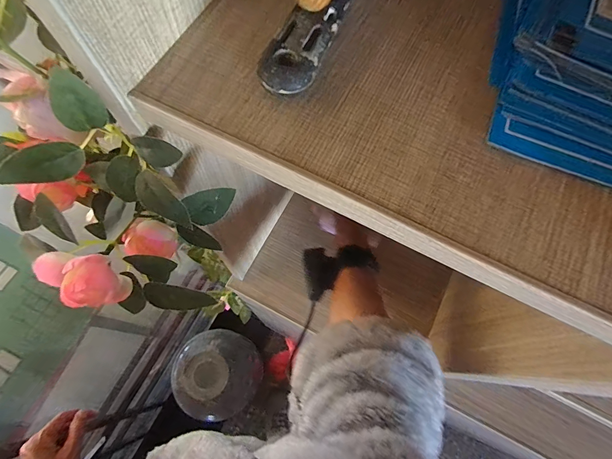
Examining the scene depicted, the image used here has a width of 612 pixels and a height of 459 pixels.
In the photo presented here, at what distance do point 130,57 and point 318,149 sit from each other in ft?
0.330

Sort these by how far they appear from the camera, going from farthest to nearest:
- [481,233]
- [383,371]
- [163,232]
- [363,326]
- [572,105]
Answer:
[363,326], [383,371], [163,232], [572,105], [481,233]

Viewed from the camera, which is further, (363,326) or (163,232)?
(363,326)

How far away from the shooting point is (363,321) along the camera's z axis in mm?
339

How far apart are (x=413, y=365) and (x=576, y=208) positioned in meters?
0.200

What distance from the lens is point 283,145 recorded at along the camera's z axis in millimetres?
167

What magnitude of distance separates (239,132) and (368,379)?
0.749 ft

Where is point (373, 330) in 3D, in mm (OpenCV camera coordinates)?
(63, 94, 323)

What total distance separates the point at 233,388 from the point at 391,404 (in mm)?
960

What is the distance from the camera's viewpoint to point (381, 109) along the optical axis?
176 mm

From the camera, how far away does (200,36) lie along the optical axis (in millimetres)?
190

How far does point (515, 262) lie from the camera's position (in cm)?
14.8

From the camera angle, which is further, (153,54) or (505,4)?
(505,4)

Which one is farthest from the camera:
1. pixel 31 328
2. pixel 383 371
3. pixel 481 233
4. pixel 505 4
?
pixel 31 328

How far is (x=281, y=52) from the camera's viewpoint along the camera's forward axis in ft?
0.532

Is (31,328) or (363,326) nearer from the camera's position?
(363,326)

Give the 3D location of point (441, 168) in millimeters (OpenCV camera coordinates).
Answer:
(64, -29, 164)

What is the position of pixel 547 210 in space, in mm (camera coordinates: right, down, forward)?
(110, -9, 158)

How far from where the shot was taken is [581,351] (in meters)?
0.229

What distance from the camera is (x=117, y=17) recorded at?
0.151 meters

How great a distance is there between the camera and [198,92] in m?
0.177

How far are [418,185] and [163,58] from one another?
148mm

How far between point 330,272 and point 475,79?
0.329m
